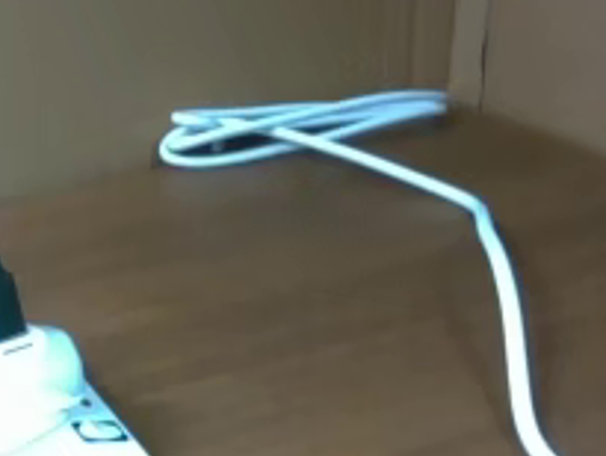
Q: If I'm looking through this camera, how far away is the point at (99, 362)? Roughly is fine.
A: approximately 45 centimetres
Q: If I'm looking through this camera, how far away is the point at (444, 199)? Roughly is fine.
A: approximately 61 centimetres
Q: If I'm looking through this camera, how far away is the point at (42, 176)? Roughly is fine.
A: approximately 63 centimetres
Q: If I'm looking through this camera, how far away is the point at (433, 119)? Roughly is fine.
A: approximately 74 centimetres
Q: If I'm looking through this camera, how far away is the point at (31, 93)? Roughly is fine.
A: approximately 61 centimetres
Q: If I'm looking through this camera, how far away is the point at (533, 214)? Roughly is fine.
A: approximately 59 centimetres
